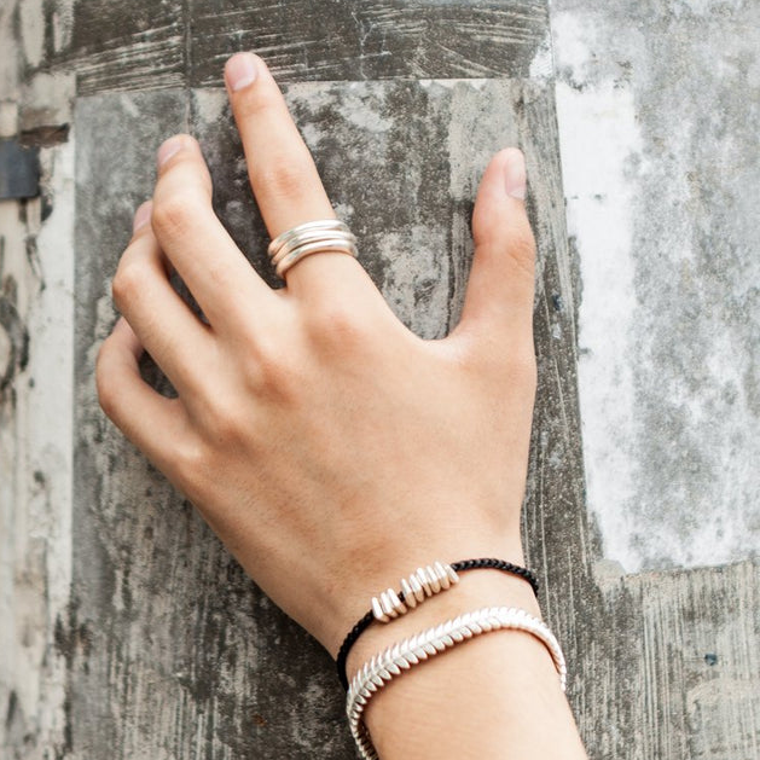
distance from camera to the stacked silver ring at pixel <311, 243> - 50 cm
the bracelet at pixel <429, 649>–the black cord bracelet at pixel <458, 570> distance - 2 cm
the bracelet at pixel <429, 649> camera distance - 47 cm
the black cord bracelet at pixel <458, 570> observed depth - 47 cm
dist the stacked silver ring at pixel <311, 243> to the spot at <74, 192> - 9 cm
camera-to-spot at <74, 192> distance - 54 cm
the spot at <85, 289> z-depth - 54 cm
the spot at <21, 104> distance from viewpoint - 56 cm
